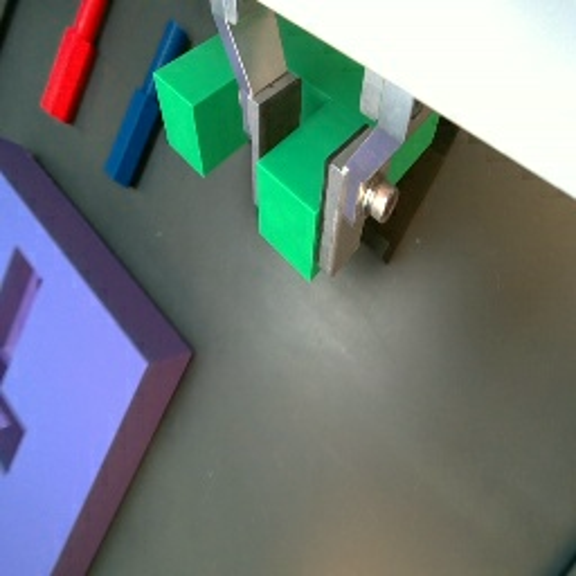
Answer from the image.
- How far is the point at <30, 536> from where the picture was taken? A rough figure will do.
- about 10 in
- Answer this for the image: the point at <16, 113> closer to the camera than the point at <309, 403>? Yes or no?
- no
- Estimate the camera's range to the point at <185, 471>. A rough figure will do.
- about 11 in
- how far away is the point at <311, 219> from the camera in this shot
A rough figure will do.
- about 5 in
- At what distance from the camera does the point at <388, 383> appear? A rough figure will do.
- about 9 in
